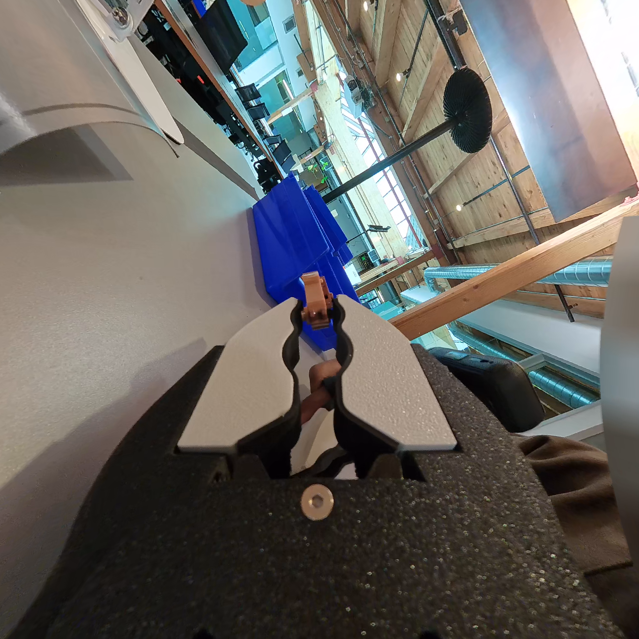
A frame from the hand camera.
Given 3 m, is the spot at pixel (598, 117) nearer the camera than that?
yes
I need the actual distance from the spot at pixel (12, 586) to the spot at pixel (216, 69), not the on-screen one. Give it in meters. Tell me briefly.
Close to 2.89 m.
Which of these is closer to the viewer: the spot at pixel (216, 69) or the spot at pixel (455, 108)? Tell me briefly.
The spot at pixel (455, 108) is closer to the camera.
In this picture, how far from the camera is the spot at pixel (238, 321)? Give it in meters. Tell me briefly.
Roughly 0.25 m.
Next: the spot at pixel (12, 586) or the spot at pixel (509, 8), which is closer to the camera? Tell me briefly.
Going with the spot at pixel (12, 586).
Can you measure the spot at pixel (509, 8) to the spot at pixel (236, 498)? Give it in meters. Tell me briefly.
About 2.89 m, straight-line.
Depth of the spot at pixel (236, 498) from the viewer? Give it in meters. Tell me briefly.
Approximately 0.05 m.
